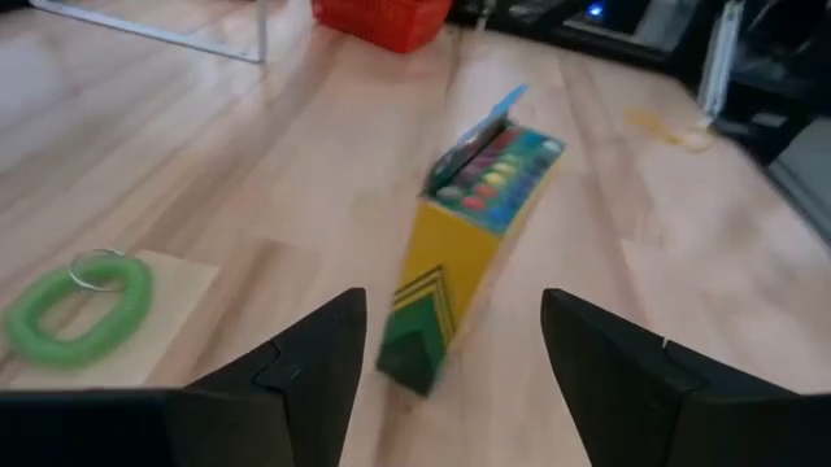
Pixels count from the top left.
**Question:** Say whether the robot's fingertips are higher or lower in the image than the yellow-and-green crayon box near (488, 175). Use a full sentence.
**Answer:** The robot's fingertips are lower in the image.

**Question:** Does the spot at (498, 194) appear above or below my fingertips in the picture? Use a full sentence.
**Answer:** In the picture, the spot at (498, 194) is above the fingertips.

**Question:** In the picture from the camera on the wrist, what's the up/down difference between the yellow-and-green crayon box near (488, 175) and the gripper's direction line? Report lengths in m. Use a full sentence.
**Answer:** In the eye-in-hand camera, the up/down gap between the gripper's aim and the yellow-and-green crayon box is 0.028 metres up.

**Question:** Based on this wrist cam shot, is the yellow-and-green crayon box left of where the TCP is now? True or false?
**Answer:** false

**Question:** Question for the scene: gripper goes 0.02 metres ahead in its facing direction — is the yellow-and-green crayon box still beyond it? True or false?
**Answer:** true

